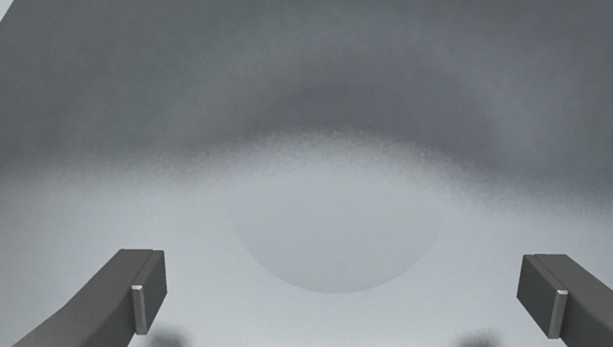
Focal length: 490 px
Q1. In the actual world, the spot at pixel column 491, row 220 is how far from the bowl near column 306, row 163?
Options: 6.1 centimeters | 2.9 centimeters | 12.9 centimeters | 27.3 centimeters
A1. 6.1 centimeters

Q2. What's the depth of the spot at pixel column 352, row 150 in this frame?
Options: 15.1 centimeters | 35.3 centimeters | 53.9 centimeters | 23.1 centimeters
A2. 15.1 centimeters

Q3. Is the bowl near column 306, row 163 less than 7.6 centimeters away from where the picture was taken?
Options: No | Yes
A3. No

